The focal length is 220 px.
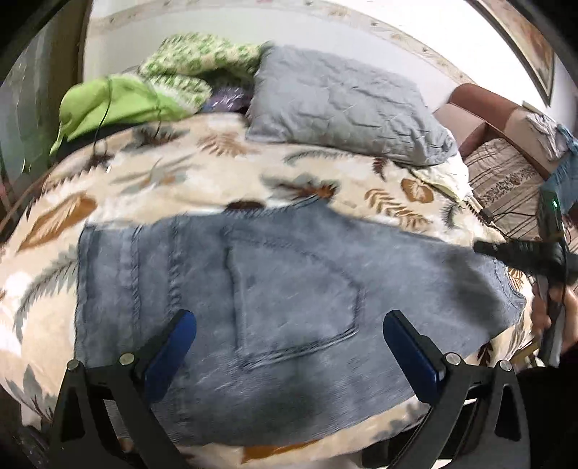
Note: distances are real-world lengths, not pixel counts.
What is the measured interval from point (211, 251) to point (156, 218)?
0.12m

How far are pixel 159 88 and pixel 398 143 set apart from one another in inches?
25.42

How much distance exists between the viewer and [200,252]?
17.5 centimetres

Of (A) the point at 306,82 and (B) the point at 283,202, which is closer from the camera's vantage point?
(B) the point at 283,202

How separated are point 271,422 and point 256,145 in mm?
505

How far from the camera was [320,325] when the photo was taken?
173mm

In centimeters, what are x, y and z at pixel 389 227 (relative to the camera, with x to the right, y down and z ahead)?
(15.5, -3.3, 31.2)

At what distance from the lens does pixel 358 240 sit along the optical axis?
10.89 inches

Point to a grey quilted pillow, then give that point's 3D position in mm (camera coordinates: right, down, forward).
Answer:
(343,104), at (142, -372, 471)

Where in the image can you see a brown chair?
(506, 144)

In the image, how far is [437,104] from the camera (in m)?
0.81

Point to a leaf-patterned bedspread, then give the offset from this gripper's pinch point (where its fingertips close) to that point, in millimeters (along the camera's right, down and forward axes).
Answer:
(181, 172), offset (-175, -159, 188)

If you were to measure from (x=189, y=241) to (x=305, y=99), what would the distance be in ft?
1.57

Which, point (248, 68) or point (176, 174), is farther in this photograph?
point (248, 68)

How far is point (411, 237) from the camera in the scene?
0.30 meters

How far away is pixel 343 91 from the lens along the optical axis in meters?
0.48

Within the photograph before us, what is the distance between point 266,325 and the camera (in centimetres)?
15.9

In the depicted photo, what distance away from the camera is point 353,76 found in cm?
50.0

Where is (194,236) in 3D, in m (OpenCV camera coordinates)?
(-0.082, -0.011, 0.181)

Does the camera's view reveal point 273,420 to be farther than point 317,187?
No
